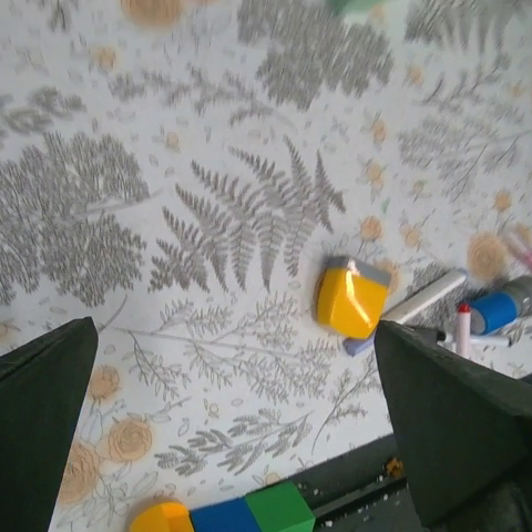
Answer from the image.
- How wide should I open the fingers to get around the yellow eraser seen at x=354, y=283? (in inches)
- roughly 1.9 in
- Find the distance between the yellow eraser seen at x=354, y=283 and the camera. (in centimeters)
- Somewhere near 32.8 cm.
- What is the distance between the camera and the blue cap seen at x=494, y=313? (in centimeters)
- 36.8 cm or so.
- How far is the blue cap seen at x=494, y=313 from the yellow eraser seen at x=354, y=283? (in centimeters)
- The distance is about 12.8 cm.
